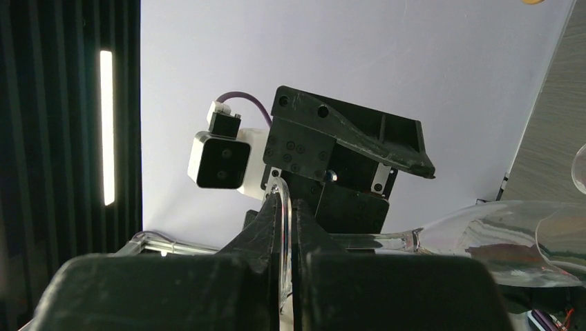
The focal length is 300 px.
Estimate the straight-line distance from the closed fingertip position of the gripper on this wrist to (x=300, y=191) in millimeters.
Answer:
88

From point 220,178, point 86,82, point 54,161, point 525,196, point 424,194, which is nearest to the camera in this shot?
point 220,178

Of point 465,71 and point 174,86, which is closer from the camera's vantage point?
point 465,71

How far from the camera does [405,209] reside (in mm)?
807

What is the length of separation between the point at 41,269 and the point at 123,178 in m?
0.86

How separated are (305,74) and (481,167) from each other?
50.5 cm

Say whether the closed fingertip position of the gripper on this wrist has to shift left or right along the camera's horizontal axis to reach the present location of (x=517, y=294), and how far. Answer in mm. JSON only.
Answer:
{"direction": "right", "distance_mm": 360}

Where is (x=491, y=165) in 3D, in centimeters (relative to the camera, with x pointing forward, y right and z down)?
(75.1, 49.9, -0.3)

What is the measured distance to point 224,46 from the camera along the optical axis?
28.73 inches

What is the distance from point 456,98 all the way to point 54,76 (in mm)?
2096

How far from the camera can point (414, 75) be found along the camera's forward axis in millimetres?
712

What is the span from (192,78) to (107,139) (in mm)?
1858

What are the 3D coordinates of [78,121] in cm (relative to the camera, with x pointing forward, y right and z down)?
(196.9, -144.0, -30.2)

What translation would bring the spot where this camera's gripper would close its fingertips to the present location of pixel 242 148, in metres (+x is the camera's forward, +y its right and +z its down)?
(0.097, -0.040, -0.031)

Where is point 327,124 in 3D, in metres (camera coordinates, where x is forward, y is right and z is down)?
(0.185, 0.020, -0.026)

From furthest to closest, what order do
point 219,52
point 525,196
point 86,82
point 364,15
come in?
point 86,82 > point 219,52 > point 364,15 > point 525,196

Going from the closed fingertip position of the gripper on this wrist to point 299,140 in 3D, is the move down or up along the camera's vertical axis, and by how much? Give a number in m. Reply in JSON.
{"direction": "up", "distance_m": 0.036}

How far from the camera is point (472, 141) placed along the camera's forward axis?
74.0 centimetres

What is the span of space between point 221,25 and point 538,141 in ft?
2.43

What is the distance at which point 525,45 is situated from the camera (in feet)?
2.20

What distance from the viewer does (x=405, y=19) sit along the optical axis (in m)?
0.68

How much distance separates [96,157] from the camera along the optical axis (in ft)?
7.20

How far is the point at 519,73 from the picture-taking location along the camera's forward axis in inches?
27.04

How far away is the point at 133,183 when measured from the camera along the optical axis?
2.69m

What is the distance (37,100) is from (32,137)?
21.6 cm

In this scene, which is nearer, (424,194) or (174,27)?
(174,27)

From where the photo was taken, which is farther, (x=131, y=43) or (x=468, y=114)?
(x=131, y=43)
